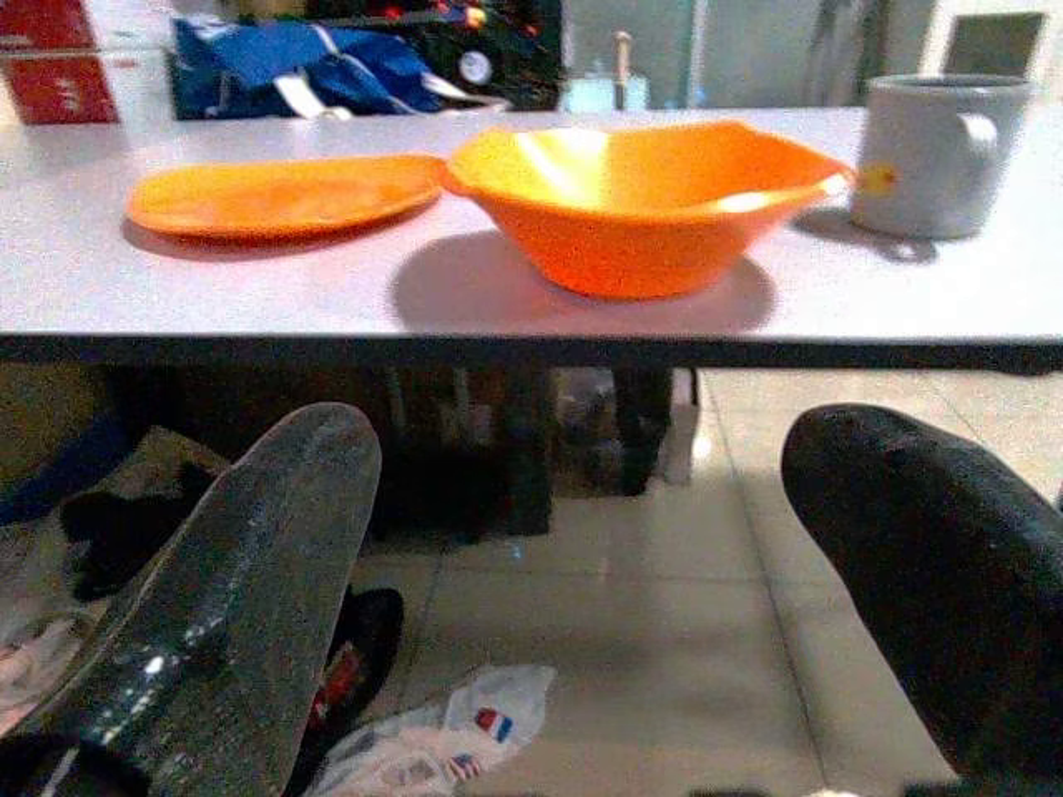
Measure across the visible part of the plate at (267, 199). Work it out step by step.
Real size ≈ 20.5 cm
Edges: (128, 205), (438, 193)
Size in the image = √((438 − 128)² + (205 − 193)²) = 310 px
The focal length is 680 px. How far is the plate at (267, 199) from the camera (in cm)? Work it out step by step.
Distance = focal length × real size / size in the image = 680 × 20.5 / 310 = 45.0 cm
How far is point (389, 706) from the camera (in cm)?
92.1
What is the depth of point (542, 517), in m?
1.196
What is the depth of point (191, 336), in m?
0.292
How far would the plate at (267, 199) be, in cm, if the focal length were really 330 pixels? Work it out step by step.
Distance = focal length × real size / size in the image = 330 × 20.5 / 310 = 21.8 cm
